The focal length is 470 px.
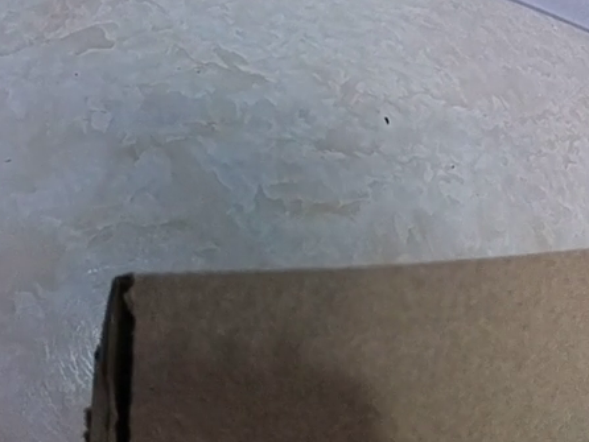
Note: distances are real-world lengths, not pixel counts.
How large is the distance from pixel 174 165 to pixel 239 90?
8.1 cm

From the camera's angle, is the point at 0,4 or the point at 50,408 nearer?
the point at 50,408

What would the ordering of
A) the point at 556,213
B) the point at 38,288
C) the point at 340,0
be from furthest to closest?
the point at 340,0, the point at 556,213, the point at 38,288

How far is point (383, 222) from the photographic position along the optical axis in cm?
32.1

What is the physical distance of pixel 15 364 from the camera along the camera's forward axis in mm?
212

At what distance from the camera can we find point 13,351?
21.5 cm

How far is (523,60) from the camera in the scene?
47.9 centimetres

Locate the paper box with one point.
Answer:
(416, 392)

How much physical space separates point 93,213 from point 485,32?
0.454m

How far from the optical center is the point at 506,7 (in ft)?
1.723

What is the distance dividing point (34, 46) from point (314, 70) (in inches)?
8.75

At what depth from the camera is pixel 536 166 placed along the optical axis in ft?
1.313

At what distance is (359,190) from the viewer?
32.5 centimetres

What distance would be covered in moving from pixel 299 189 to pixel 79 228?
14.3 centimetres

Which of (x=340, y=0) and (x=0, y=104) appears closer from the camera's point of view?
(x=0, y=104)

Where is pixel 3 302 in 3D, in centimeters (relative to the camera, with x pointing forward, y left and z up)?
(22.3, 16.2, -4.8)

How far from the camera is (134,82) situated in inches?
12.12

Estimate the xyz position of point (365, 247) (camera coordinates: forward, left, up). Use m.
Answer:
(0.307, -0.047, -0.018)
